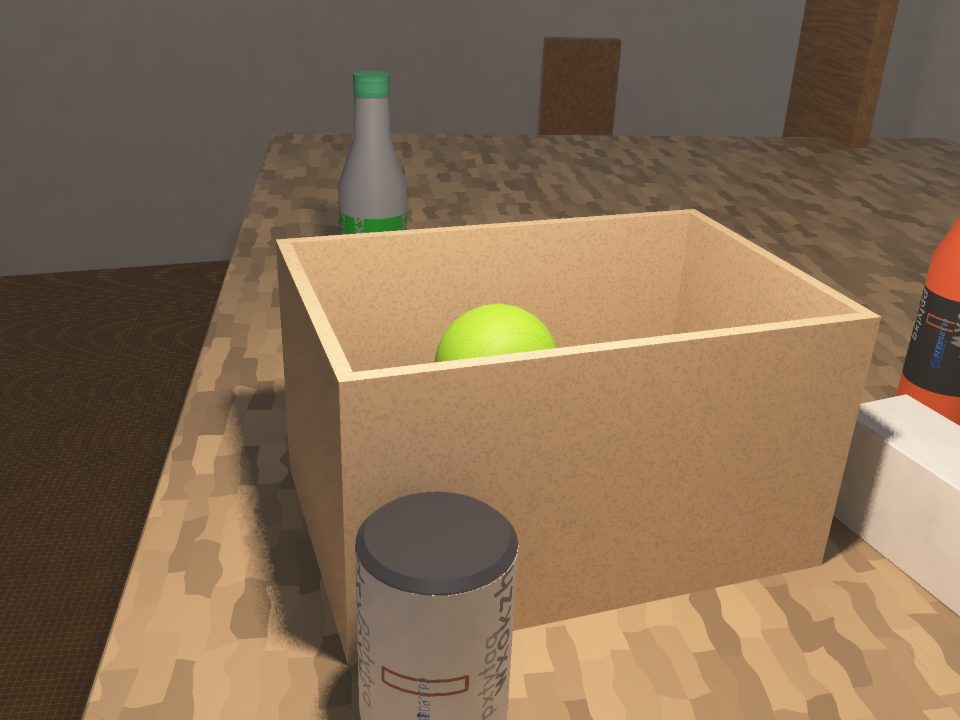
(1) What's the range from the camera to point 789,636? I need it in millimetres. Leave out the unit.
Solution: 540
(2) Estimate, in the real 3D scene, the distance from point 789,636 to the can at 435,609. I need it in millimetres. Leave out the unit.
Solution: 241
(3) For this image, is the camera closer to the can at 435,609 or not, when compared with point 629,533? Return a boolean.
Solution: true
(4) Which is closer: point 890,494, point 447,2?
Solution: point 890,494
(5) I'd like to know the distance between point 868,443 and point 890,494. I need it in millimetres. Leave out the unit.
Solution: 34
(6) is the camera less than 870 mm away from point 852,484
Return a boolean.
Solution: true
